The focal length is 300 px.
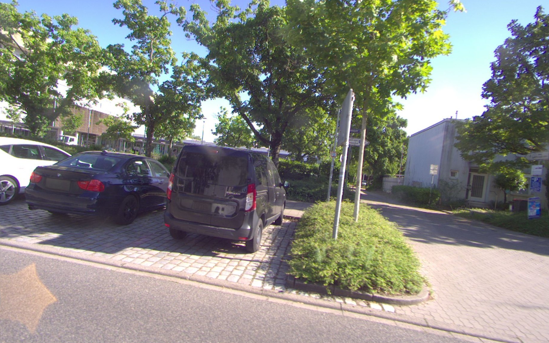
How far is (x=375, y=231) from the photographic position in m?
5.59

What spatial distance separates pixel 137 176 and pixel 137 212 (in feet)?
2.56

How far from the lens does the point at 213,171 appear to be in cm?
495

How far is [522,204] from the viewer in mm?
17766

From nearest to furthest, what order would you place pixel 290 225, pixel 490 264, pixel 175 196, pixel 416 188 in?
pixel 175 196 < pixel 490 264 < pixel 290 225 < pixel 416 188

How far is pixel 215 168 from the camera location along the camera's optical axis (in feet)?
16.1

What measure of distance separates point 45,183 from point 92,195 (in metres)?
0.95

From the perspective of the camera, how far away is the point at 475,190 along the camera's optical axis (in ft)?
73.6

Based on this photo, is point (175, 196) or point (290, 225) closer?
point (175, 196)

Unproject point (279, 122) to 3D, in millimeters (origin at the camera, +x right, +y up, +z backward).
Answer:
(252, 2309, -14527)

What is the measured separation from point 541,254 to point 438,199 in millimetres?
13744

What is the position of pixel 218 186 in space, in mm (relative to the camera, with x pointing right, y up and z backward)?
(-924, -242, -4865)

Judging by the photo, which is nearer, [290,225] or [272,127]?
[290,225]

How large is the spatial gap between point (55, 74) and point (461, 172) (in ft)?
93.6

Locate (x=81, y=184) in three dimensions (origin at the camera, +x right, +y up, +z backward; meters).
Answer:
(-3.54, -0.24, -5.39)

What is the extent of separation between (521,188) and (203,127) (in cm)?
2932

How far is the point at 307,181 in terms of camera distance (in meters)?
15.6

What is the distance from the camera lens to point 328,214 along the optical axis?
21.2 ft

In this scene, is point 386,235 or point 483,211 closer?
point 386,235

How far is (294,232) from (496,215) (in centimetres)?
1541

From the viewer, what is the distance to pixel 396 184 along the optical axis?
1358 inches

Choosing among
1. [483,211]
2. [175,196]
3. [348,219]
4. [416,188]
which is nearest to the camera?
[175,196]

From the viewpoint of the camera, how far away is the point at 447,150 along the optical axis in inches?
881
